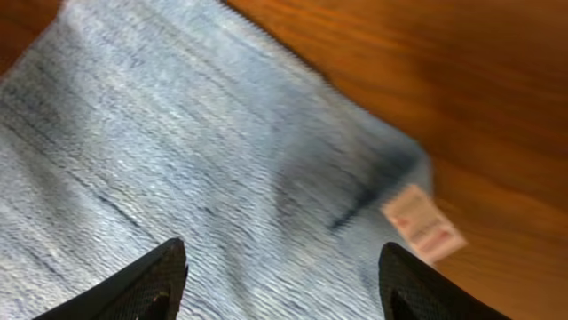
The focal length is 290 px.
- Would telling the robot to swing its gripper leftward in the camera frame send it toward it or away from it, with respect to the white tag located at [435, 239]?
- Away from it
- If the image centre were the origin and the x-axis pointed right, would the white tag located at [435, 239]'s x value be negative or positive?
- Positive
